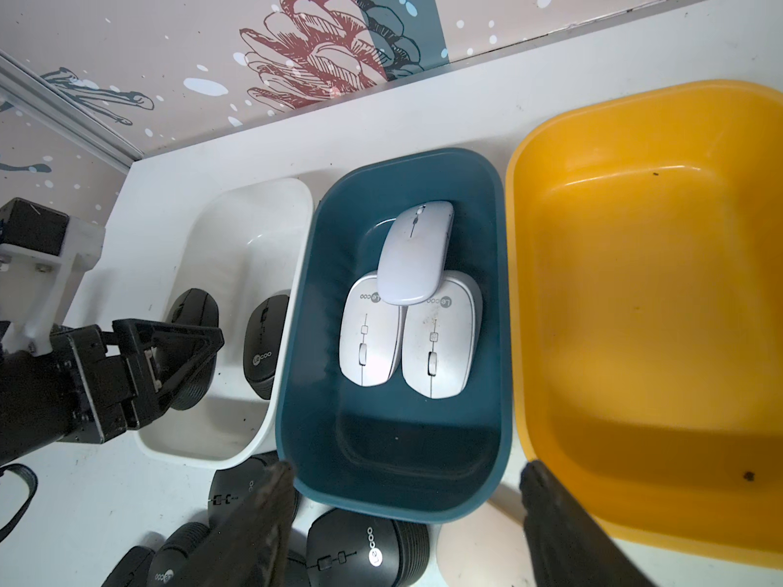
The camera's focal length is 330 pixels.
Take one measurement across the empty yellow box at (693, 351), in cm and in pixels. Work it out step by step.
Real size ≈ 24.9 cm
Opposite edges: (693, 83), (693, 553)
Size in pixels = 553 - 83 = 470 px
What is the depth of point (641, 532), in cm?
15.3
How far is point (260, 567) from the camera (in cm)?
7.7
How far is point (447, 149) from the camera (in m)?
0.267
